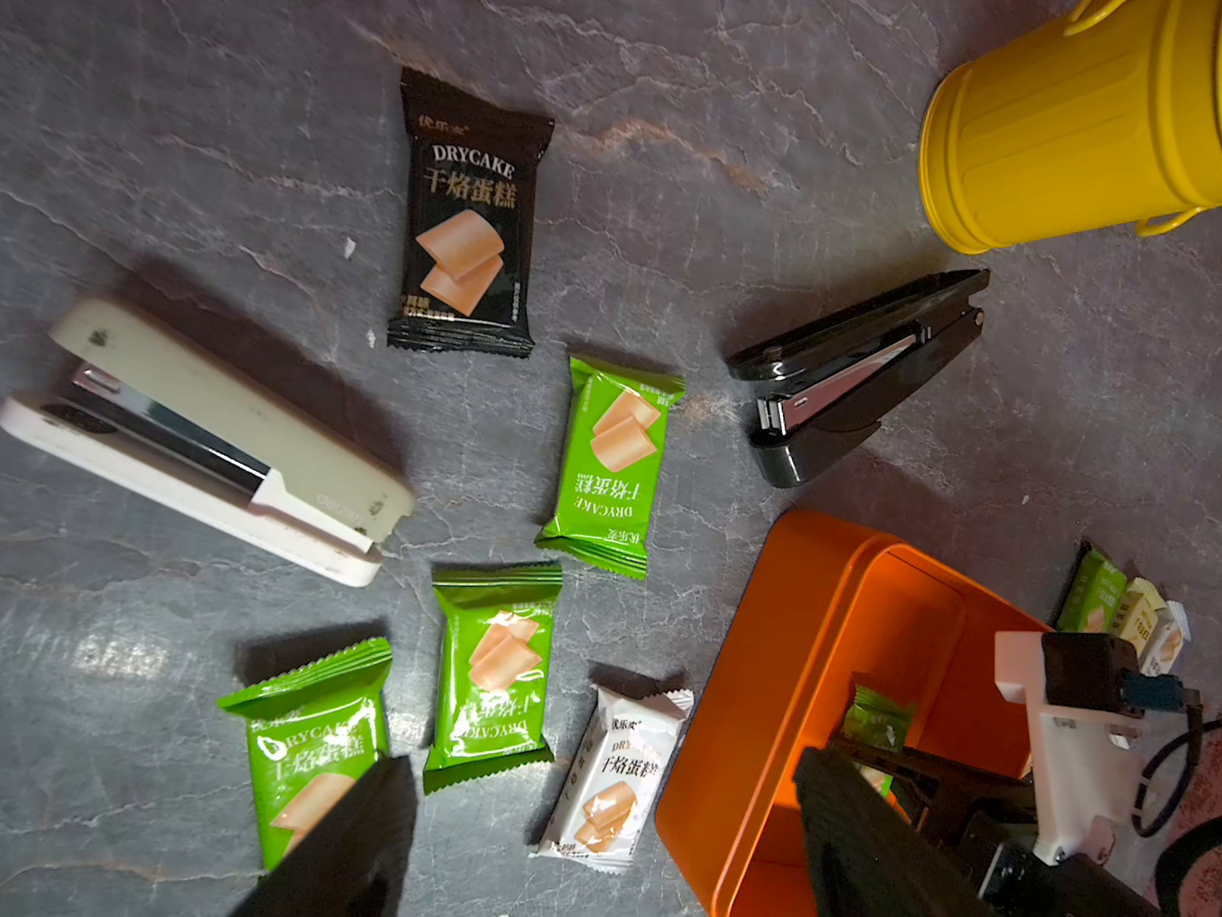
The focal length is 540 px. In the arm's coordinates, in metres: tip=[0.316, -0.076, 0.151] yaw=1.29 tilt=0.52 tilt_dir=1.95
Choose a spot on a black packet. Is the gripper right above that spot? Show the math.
Black packet: pixel (477, 145)
Spot straight below the gripper: (467, 553)
Error right in the image: about 0.007 m
Error up in the image: about 0.141 m
Image right, in the arm's axes = (cos(yaw), sin(yaw)) = (cos(1.29), sin(1.29)) = (0.277, 0.961)
Image up, in the arm's axes = (-sin(yaw), cos(yaw)) = (-0.961, 0.277)
Move = error right * image right + error up * image up = 0.007 * (0.277, 0.961) + 0.141 * (-0.961, 0.277) = (-0.134, 0.046) m
Goal = tip + move = (0.316, -0.076) + (-0.134, 0.046) = (0.182, -0.030) m
Length of the move = sqrt((-0.134)^2 + 0.046^2) = 0.142 m
Lined up (within 0.02 m)? 0.142 >= 0.02, so no
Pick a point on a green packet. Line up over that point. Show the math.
Green packet: pixel (498, 602)
Spot straight below the gripper: (467, 553)
Error right in the image: about 0.009 m
Error up in the image: about -0.017 m
Image right, in the arm's axes = (cos(yaw), sin(yaw)) = (cos(1.29), sin(1.29)) = (0.277, 0.961)
Image up, in the arm's axes = (-sin(yaw), cos(yaw)) = (-0.961, 0.277)
Move = error right * image right + error up * image up = 0.009 * (0.277, 0.961) + (-0.017) * (-0.961, 0.277) = (0.019, 0.004) m
Goal = tip + move = (0.316, -0.076) + (0.019, 0.004) = (0.335, -0.072) m
Length of the move = sqrt(0.019^2 + 0.004^2) = 0.019 m
Lined up to begin with (within 0.02 m)? 0.019 < 0.02, so yes
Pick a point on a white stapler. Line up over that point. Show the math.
White stapler: pixel (162, 422)
Spot straight below the gripper: (467, 553)
Error right in the image: about -0.088 m
Error up in the image: about 0.055 m
Image right, in the arm's axes = (cos(yaw), sin(yaw)) = (cos(1.29), sin(1.29)) = (0.277, 0.961)
Image up, in the arm's axes = (-sin(yaw), cos(yaw)) = (-0.961, 0.277)
Move = error right * image right + error up * image up = -0.088 * (0.277, 0.961) + 0.055 * (-0.961, 0.277) = (-0.077, -0.069) m
Goal = tip + move = (0.316, -0.076) + (-0.077, -0.069) = (0.239, -0.145) m
Length of the move = sqrt((-0.077)^2 + (-0.069)^2) = 0.103 m
Lined up to begin with (within 0.02 m)? 0.103 >= 0.02, so no
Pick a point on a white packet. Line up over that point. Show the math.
White packet: pixel (626, 749)
Spot straight below the gripper: (467, 553)
Error right in the image: about 0.066 m
Error up in the image: about -0.092 m
Image right, in the arm's axes = (cos(yaw), sin(yaw)) = (cos(1.29), sin(1.29)) = (0.277, 0.961)
Image up, in the arm's axes = (-sin(yaw), cos(yaw)) = (-0.961, 0.277)
Move = error right * image right + error up * image up = 0.066 * (0.277, 0.961) + (-0.092) * (-0.961, 0.277) = (0.107, 0.038) m
Goal = tip + move = (0.316, -0.076) + (0.107, 0.038) = (0.423, -0.038) m
Length of the move = sqrt(0.107^2 + 0.038^2) = 0.114 m
Lined up to begin with (within 0.02 m)? 0.114 >= 0.02, so no
